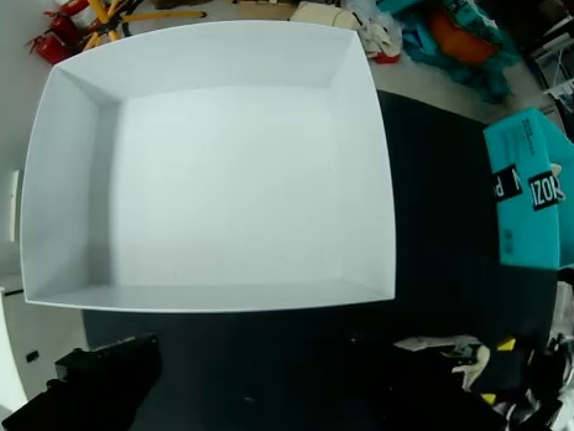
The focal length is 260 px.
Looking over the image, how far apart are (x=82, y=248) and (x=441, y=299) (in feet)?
1.88

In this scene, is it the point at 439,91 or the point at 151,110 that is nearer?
the point at 151,110

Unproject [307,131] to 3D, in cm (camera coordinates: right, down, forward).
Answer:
(3.2, -12.1, 36.7)

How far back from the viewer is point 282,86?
1.209 ft

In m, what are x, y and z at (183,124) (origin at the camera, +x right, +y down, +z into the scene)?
(-0.144, -0.136, 0.342)

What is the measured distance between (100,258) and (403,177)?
1.563 feet

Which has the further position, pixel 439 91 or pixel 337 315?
pixel 439 91

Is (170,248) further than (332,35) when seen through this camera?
Yes

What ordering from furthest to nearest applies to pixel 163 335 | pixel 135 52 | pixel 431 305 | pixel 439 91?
pixel 439 91, pixel 431 305, pixel 163 335, pixel 135 52

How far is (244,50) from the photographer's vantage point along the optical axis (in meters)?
0.27

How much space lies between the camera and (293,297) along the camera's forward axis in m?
0.25

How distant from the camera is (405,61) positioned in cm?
43.0

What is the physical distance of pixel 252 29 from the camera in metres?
0.24

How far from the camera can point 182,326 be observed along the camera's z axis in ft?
1.02

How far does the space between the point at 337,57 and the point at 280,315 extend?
0.35 meters

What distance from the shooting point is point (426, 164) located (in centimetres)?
39.6

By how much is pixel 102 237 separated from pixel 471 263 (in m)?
0.62

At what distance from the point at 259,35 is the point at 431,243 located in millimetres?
383

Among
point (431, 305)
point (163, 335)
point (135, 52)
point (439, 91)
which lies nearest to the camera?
point (135, 52)

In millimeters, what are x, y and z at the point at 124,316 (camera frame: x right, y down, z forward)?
(-230, 140, 300)

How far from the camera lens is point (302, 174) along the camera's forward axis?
1.178ft

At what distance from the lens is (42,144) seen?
200 mm

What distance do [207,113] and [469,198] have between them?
0.47 metres
